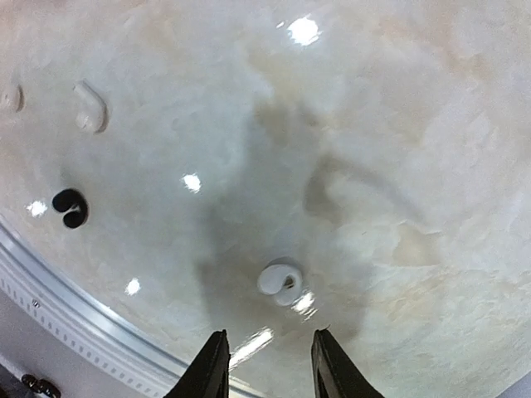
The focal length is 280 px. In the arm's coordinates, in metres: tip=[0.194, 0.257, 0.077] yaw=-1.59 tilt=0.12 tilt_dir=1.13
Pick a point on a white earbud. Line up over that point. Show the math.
White earbud: at (280, 282)
Spot straight below the gripper: (281, 245)
Error right in the image ≈ -0.001 m
Error up in the image ≈ -0.028 m
Image right, in the arm's axes = (cos(yaw), sin(yaw)) = (cos(-1.59), sin(-1.59)) = (-0.019, -1.000)
Image up, in the arm's axes = (-sin(yaw), cos(yaw)) = (1.000, -0.019)
Move = error right × image right + error up × image up = -0.001 × (-0.019, -1.000) + (-0.028) × (1.000, -0.019) = (-0.028, 0.002) m
Target = tip + move = (0.194, 0.257) + (-0.028, 0.002) = (0.166, 0.259) m
Distance to move = √((-0.028)² + 0.002²) = 0.028 m
Lined up before the move (within 0.02 m)? 0.028 ≥ 0.02, so no
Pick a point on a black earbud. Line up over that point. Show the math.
Black earbud: at (70, 207)
Spot straight below the gripper: (281, 245)
Error right in the image ≈ -0.135 m
Error up in the image ≈ 0.022 m
Image right, in the arm's axes = (cos(yaw), sin(yaw)) = (cos(-1.59), sin(-1.59)) = (-0.019, -1.000)
Image up, in the arm's axes = (-sin(yaw), cos(yaw)) = (1.000, -0.019)
Move = error right × image right + error up × image up = -0.135 × (-0.019, -1.000) + 0.022 × (1.000, -0.019) = (0.025, 0.135) m
Target = tip + move = (0.194, 0.257) + (0.025, 0.135) = (0.219, 0.392) m
Distance to move = √(0.025² + 0.135²) = 0.137 m
Lined up before the move (within 0.02 m)? 0.137 ≥ 0.02, so no
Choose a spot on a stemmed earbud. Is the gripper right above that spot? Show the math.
Stemmed earbud: at (90, 108)
Spot straight below the gripper: (281, 245)
Error right in the image ≈ -0.110 m
Error up in the image ≈ 0.082 m
Image right, in the arm's axes = (cos(yaw), sin(yaw)) = (cos(-1.59), sin(-1.59)) = (-0.019, -1.000)
Image up, in the arm's axes = (-sin(yaw), cos(yaw)) = (1.000, -0.019)
Move = error right × image right + error up × image up = -0.110 × (-0.019, -1.000) + 0.082 × (1.000, -0.019) = (0.084, 0.108) m
Target = tip + move = (0.194, 0.257) + (0.084, 0.108) = (0.278, 0.365) m
Distance to move = √(0.084² + 0.108²) = 0.137 m
Lined up (within 0.02 m)? 0.137 ≥ 0.02, so no
